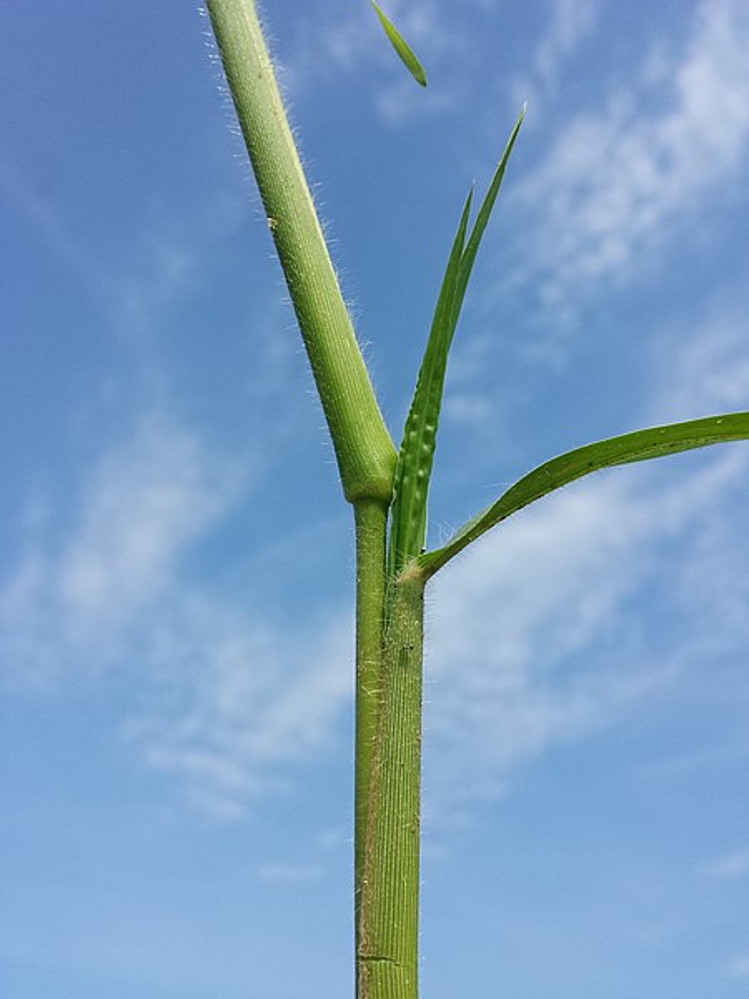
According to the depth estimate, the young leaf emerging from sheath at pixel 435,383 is 20.7 cm from the camera.
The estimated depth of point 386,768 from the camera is 19.4 cm.
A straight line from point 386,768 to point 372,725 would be 0.5 cm long.
